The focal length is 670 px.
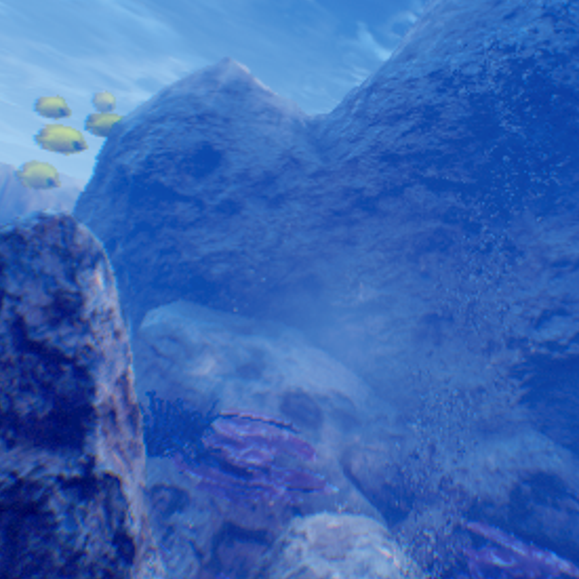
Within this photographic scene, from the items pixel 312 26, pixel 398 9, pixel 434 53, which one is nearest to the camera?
pixel 434 53

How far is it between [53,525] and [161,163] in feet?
19.8

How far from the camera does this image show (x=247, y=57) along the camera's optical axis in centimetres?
2138

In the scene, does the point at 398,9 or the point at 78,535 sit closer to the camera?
the point at 78,535

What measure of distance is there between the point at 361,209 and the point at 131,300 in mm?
3841

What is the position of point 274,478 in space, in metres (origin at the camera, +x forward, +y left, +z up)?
(7.25, 0.07, -1.74)

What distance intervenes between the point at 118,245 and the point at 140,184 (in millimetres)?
1054

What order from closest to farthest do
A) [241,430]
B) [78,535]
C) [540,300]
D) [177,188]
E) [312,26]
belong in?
[78,535] → [241,430] → [540,300] → [177,188] → [312,26]

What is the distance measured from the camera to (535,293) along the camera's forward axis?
864 cm

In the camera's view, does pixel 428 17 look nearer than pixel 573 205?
No

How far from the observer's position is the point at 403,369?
9337mm

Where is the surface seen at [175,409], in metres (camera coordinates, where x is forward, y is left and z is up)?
(8.55, 1.21, -1.25)

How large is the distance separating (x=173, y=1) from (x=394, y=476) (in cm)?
1515

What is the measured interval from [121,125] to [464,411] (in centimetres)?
661

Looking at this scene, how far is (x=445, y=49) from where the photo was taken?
9.07 metres

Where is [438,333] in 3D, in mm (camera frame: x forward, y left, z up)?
(9233, -2048, -552)

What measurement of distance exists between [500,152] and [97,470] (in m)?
6.41

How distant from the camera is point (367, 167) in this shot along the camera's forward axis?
9.27m

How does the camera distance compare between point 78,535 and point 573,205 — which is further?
point 573,205

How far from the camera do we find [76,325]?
534 cm

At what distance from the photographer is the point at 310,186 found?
9.51 metres

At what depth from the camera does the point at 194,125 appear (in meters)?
9.90

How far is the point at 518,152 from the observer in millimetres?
8886
